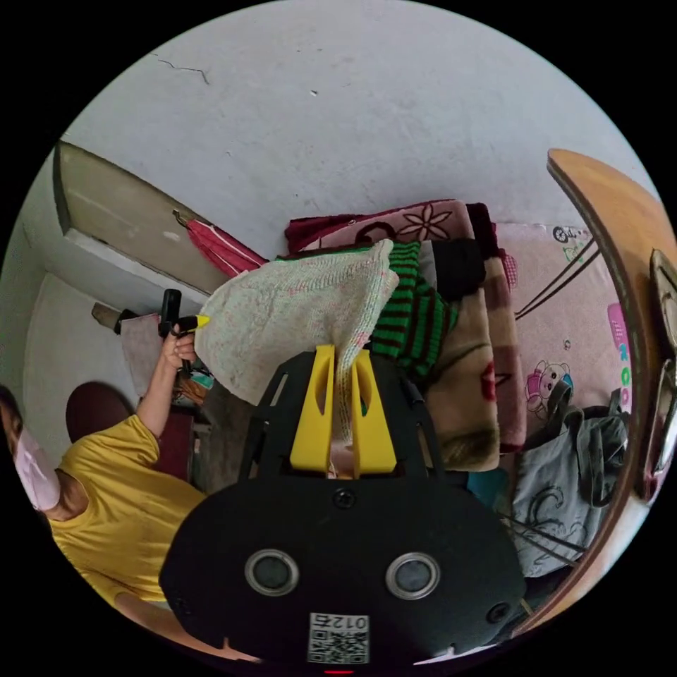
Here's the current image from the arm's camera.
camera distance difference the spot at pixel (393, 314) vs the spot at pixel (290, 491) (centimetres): 23.0
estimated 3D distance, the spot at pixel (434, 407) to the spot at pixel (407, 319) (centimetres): 14.4
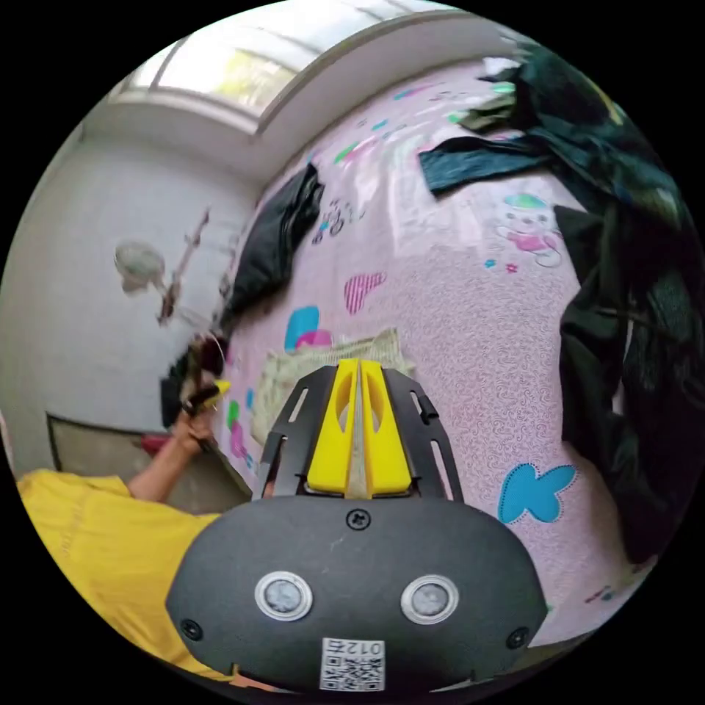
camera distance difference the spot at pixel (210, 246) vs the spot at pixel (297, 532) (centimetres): 131.6
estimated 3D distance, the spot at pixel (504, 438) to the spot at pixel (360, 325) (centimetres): 28.0
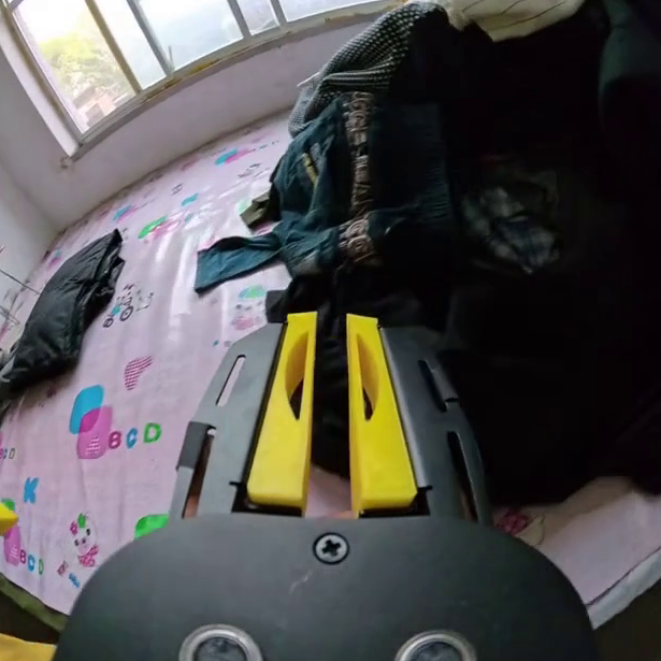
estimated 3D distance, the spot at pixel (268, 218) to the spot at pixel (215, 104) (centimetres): 130.1
